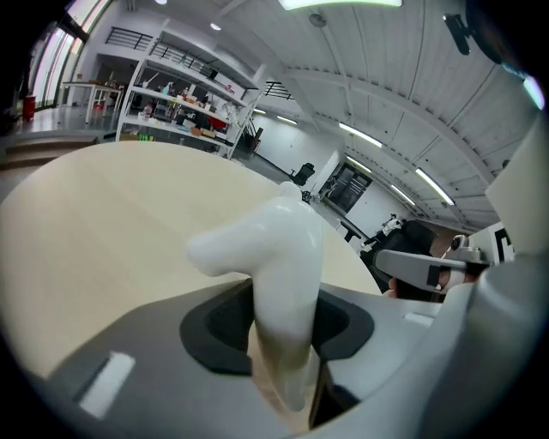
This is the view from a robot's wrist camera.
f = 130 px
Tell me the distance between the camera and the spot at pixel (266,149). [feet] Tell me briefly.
The spot at pixel (266,149) sits about 18.7ft away.
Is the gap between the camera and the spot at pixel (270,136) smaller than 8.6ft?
no
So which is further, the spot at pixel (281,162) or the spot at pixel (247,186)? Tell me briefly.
It would be the spot at pixel (281,162).
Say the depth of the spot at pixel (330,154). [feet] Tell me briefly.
Maybe 14.5ft.
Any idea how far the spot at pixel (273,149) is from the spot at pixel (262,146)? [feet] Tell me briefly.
2.0ft
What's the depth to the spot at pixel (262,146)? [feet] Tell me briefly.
Roughly 18.8ft.
